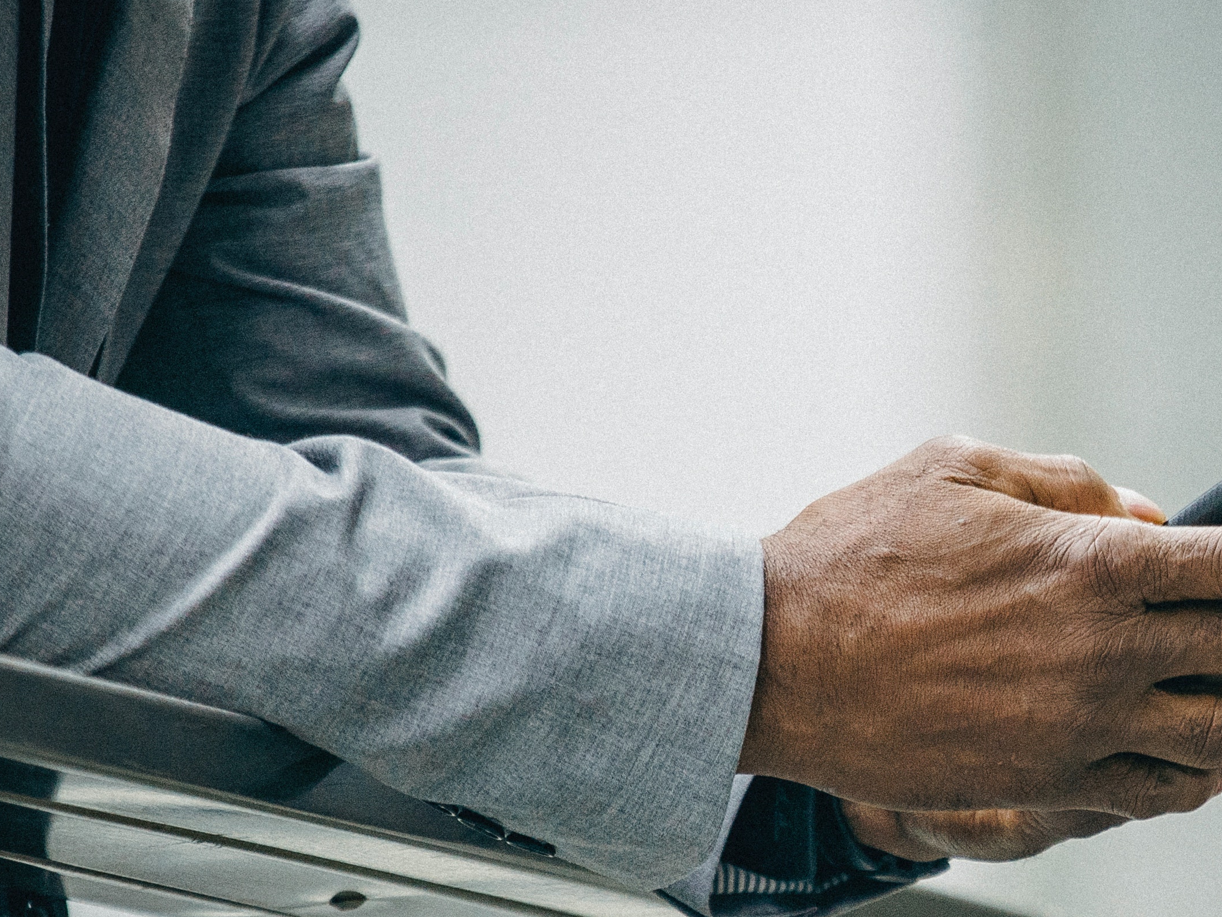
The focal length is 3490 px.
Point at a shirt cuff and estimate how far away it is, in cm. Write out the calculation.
Pixel: (787, 864)
Edges: (660, 892), (938, 858)
Size in pixels = sqrt((938 - 660)**2 + (892 - 858)**2) = 280 px
Actual size ~ 7.7 cm
Distance = focal length * actual size / size in pixels = 3490 * 7.7 / 280 = 96.0 cm
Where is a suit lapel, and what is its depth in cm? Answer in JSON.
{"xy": [121, 142], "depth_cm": 99.1}
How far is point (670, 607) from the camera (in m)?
0.847
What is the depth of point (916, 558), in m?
0.871
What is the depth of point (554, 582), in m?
0.836
